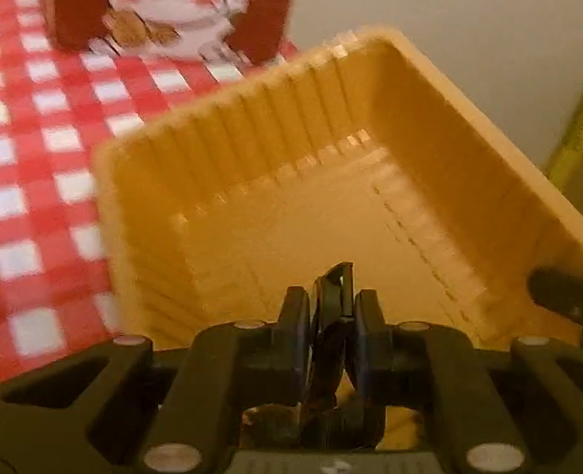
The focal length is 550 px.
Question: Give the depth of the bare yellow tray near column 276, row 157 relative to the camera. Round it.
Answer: About 38cm from the camera.

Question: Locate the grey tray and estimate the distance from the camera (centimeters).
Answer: I don't see any grey tray in this image.

